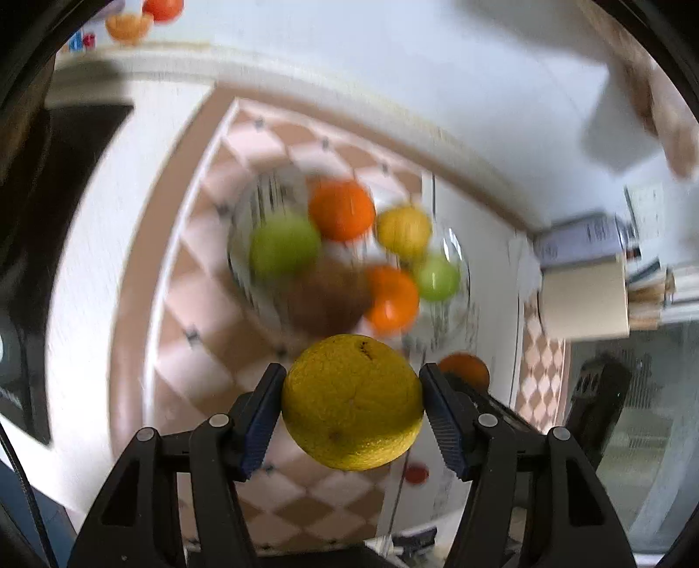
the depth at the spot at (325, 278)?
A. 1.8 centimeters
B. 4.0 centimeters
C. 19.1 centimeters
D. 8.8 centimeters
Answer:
C
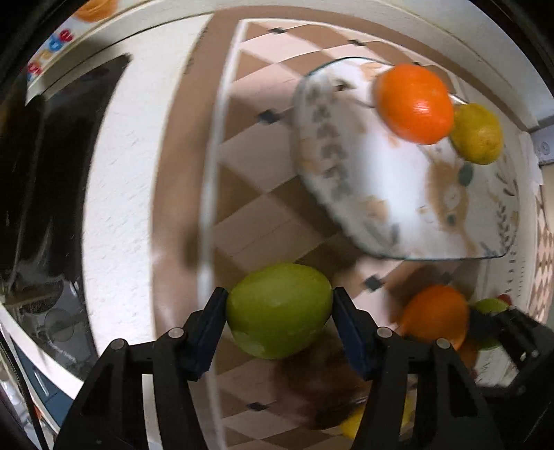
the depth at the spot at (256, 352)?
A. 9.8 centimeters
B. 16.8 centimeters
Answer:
A
